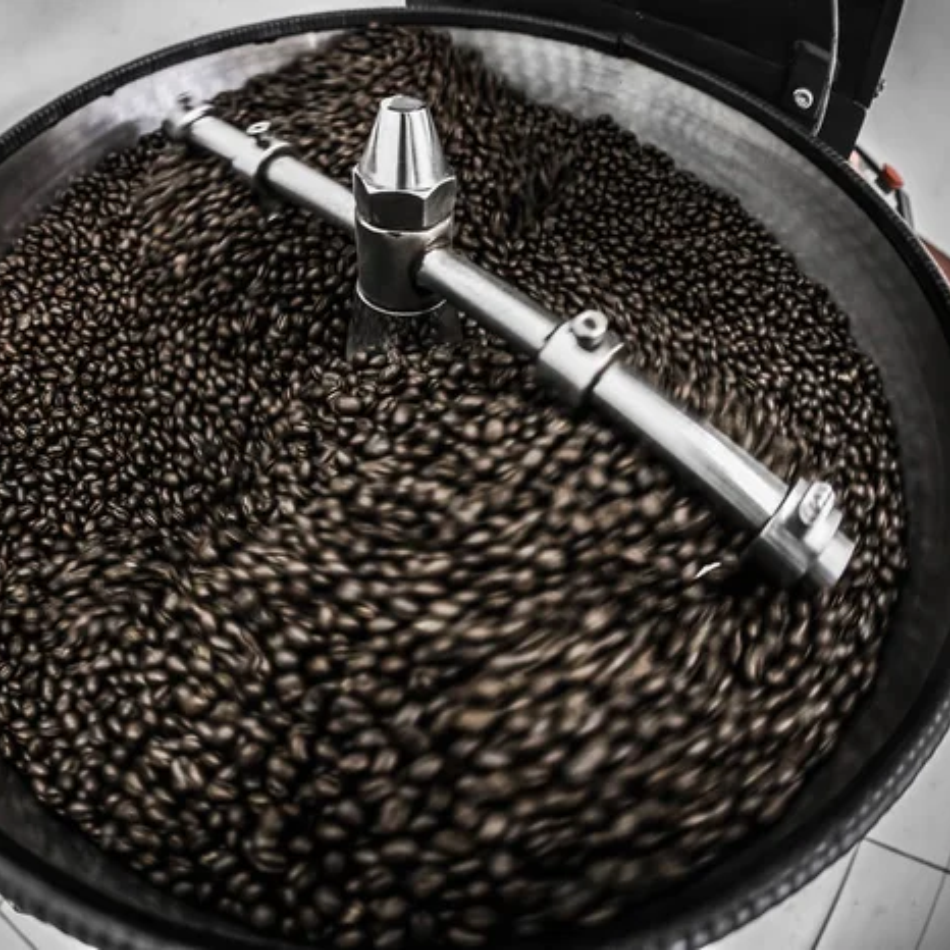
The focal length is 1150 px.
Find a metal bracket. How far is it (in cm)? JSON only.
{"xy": [577, 355], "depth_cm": 50.8}
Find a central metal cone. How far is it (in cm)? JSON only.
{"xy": [404, 147], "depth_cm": 53.2}
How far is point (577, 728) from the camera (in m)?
0.463
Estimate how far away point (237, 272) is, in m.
0.687
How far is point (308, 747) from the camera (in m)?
0.486
